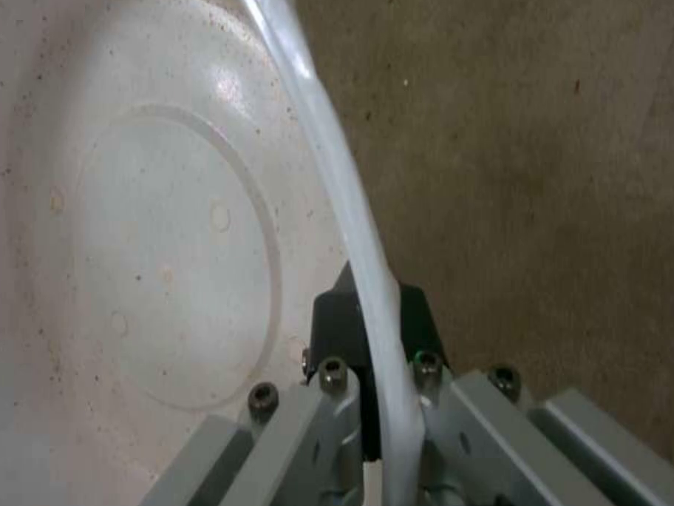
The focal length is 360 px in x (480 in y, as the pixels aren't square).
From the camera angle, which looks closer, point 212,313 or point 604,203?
point 212,313

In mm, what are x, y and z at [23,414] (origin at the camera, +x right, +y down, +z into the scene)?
(-154, 59, 176)

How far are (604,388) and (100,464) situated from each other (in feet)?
2.61

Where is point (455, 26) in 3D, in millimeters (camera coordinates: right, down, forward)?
(213, -304, 645)

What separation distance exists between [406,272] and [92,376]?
0.63 metres

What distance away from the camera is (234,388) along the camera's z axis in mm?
171

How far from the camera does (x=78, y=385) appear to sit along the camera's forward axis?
185 millimetres

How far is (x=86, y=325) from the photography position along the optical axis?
182 millimetres

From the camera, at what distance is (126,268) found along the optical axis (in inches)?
6.76

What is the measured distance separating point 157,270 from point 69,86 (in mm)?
71

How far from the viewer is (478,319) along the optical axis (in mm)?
716

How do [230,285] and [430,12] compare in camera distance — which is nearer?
[230,285]

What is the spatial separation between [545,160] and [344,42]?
40.5 centimetres

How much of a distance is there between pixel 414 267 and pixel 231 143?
24.72 inches

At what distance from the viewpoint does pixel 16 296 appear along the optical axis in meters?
0.17

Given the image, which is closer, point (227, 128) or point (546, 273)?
point (227, 128)

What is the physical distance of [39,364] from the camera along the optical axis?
0.593 ft

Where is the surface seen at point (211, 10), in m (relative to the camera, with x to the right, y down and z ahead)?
(-0.049, -0.071, 0.141)

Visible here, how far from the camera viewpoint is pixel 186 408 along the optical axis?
0.18 metres

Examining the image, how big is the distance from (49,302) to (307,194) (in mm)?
142

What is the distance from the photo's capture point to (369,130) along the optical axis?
2.367ft
